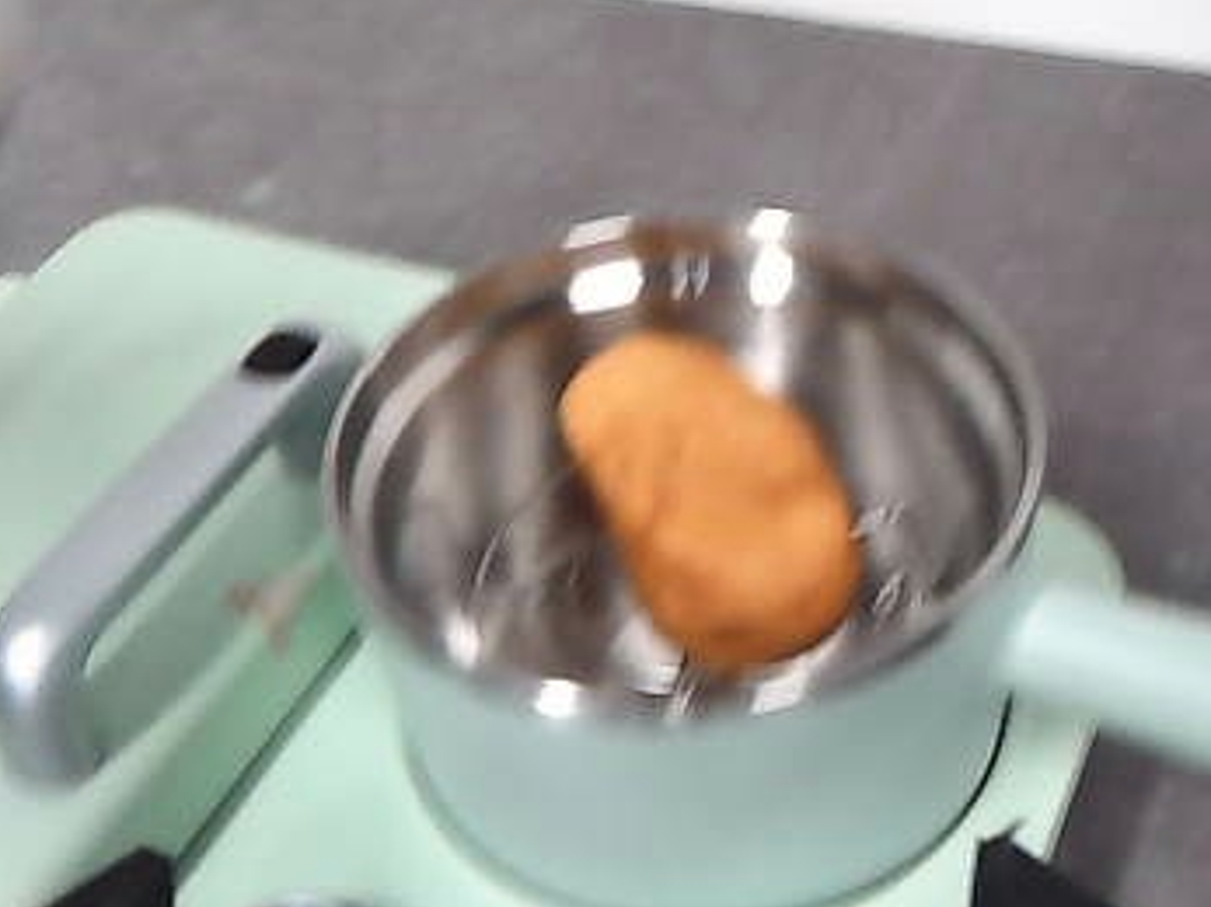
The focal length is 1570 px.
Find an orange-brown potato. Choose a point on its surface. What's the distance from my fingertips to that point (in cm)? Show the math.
Where the fingertips would meet: at (581, 895), depth ≈ 12.3 cm
Orange-brown potato: at (717, 486), depth ≈ 33.7 cm
Ahead = object depth - fingertip depth = 33.7 - 12.3 = 21.4 cm
Right of the fingertips ≈ 3.1 cm
Down from the fingertips ≈ -3.6 cm
Distance = sqrt(ahead^2 + right^2 + down^2) = sqrt(21.4^2 + 3.1^2 + (-3.6)^2) = 21.9 cm
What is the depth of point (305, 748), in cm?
40.5
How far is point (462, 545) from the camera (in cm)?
37.4
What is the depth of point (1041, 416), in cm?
32.8
